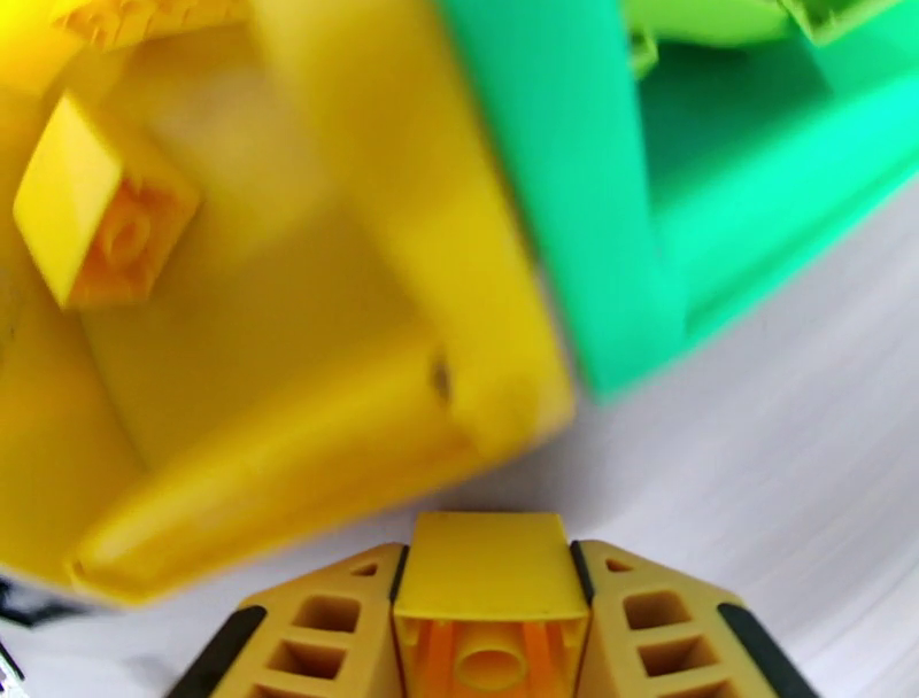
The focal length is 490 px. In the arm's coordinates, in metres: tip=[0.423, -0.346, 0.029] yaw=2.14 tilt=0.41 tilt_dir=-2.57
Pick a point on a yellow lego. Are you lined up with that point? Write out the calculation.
Yellow lego: pixel (492, 627)
Going straight down, the gripper lands at: (486, 578)
Offset right in the picture ~ 0.001 m
Offset up in the picture ~ 0.003 m
Picture right, in the arm's axes = (cos(yaw), sin(yaw)) = (cos(2.14), sin(2.14)) = (-0.539, 0.842)
Picture up, in the arm's axes = (-sin(yaw), cos(yaw)) = (-0.842, -0.539)
Move = offset right * picture right + offset up * picture up = 0.001 * (-0.539, 0.842) + 0.003 * (-0.842, -0.539) = (-0.003, -0.001) m
Target = tip + move = (0.423, -0.346) + (-0.003, -0.001) = (0.420, -0.347) m
Length of the move = sqrt((-0.003)**2 + (-0.001)**2) = 0.003 m
Lined up (within 0.02 m)? 0.003 < 0.02, so yes
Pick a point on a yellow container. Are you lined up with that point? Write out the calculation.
Yellow container: pixel (345, 287)
Going straight down, the gripper lands at: (486, 578)
Offset right in the picture ~ -0.028 m
Offset up in the picture ~ 0.058 m
Picture right, in the arm's axes = (cos(yaw), sin(yaw)) = (cos(2.14), sin(2.14)) = (-0.539, 0.842)
Picture up, in the arm's axes = (-sin(yaw), cos(yaw)) = (-0.842, -0.539)
Move = offset right * picture right + offset up * picture up = -0.028 * (-0.539, 0.842) + 0.058 * (-0.842, -0.539) = (-0.034, -0.055) m
Target = tip + move = (0.423, -0.346) + (-0.034, -0.055) = (0.389, -0.401) m
Length of the move = sqrt((-0.034)**2 + (-0.055)**2) = 0.065 m
Lined up (within 0.02 m)? 0.065 >= 0.02, so no
